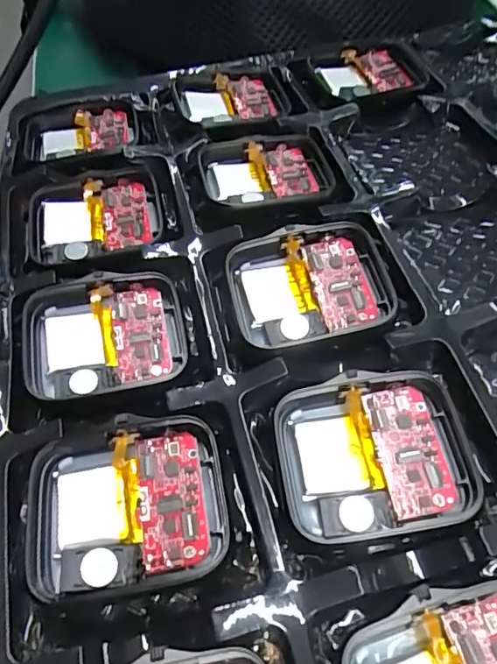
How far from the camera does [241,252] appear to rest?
14.9 centimetres

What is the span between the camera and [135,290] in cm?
15.1

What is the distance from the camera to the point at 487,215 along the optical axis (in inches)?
6.68

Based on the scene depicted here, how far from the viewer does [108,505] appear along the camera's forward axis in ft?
0.385

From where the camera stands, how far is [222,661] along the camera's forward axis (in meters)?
0.101

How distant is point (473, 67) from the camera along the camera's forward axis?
23.1 cm

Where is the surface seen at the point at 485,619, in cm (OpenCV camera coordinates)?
(4.7, 5.7, 10.3)

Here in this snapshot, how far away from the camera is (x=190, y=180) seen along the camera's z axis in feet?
0.601

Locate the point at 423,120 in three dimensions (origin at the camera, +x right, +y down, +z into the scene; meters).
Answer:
(0.068, -0.082, 0.201)

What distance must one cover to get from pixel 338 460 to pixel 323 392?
0.054 feet

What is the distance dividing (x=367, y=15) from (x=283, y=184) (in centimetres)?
17.2

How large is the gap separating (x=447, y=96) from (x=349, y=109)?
4.0 cm

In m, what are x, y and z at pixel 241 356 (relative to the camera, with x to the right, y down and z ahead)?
(-0.002, 0.006, 0.135)

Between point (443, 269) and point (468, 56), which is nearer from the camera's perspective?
point (443, 269)

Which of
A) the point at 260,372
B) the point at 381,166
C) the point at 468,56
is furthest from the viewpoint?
the point at 468,56

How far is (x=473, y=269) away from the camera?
0.503 ft

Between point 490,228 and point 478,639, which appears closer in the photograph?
point 478,639

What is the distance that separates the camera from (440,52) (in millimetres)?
236

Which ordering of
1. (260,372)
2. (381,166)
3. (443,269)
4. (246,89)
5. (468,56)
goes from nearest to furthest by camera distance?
(260,372) → (443,269) → (381,166) → (246,89) → (468,56)

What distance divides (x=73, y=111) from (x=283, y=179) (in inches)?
3.70

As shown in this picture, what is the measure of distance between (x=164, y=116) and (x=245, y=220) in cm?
7.2

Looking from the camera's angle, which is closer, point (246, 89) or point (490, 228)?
point (490, 228)
